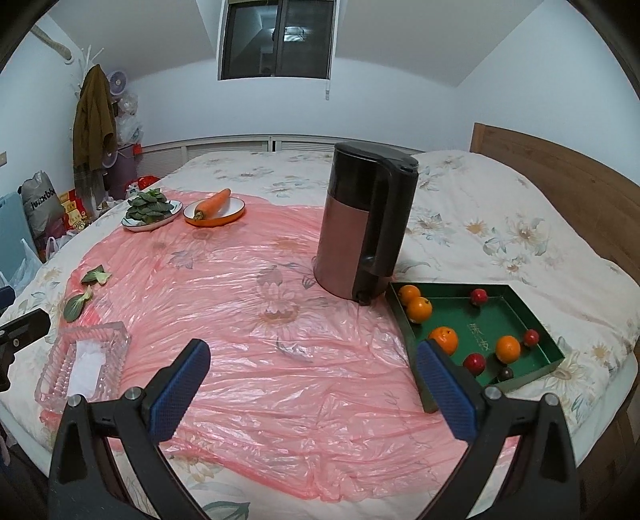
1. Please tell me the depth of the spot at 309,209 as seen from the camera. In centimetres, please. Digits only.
65.7
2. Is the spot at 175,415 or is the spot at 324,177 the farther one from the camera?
spot at 324,177
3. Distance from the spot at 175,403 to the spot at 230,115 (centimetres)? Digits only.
219.6
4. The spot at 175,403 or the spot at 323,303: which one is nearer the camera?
spot at 175,403
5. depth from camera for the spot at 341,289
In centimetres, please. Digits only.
40.5
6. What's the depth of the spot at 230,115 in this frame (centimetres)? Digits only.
169.0
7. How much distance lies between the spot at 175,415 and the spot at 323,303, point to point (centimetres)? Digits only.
31.8
